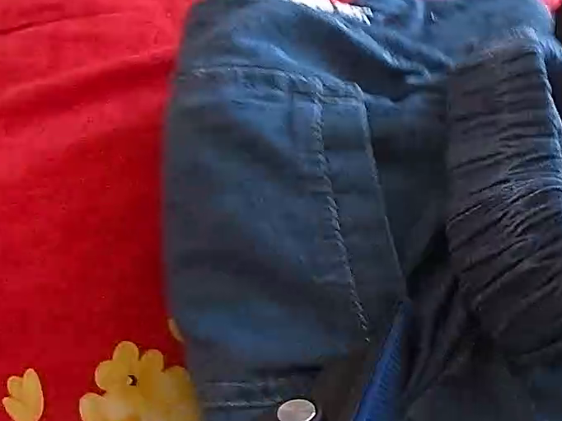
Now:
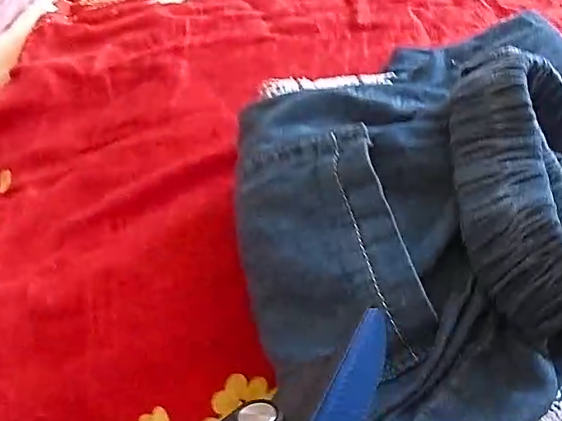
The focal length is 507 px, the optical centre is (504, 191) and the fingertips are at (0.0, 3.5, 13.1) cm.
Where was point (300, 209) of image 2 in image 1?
[262, 153]
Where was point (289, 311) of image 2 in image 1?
[221, 279]
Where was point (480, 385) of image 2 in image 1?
[450, 408]
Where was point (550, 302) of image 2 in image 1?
[556, 320]
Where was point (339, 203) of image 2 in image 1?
[315, 164]
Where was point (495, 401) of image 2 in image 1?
out of view
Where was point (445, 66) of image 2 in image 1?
[423, 18]
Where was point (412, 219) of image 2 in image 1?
[396, 200]
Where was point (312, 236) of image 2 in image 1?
[272, 196]
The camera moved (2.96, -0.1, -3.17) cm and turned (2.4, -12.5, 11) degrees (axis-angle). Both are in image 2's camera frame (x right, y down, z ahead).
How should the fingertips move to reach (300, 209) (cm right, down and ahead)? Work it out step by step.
Same point in image 1: (262, 153)
Lens distortion: too large to triangulate
Estimated depth ≈ 17.2 cm
Right of the camera ≈ -7.3 cm
Down from the camera ≈ 0.7 cm
Offset = (right, down, depth) - fingertips = (-7.3, 0.7, 17.2) - (0.0, 3.5, 13.1) = (-7.3, -2.8, 4.1) cm
Between the fingers? no
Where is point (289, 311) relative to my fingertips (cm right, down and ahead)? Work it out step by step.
Same point in image 1: (221, 279)
Lens distortion: too large to triangulate
Estimated depth ≈ 15.7 cm
Right of the camera ≈ -7.2 cm
Down from the camera ≈ 4.0 cm
Offset = (right, down, depth) - fingertips = (-7.2, 4.0, 15.7) - (0.0, 3.5, 13.1) = (-7.2, 0.5, 2.6) cm
Between the fingers? no
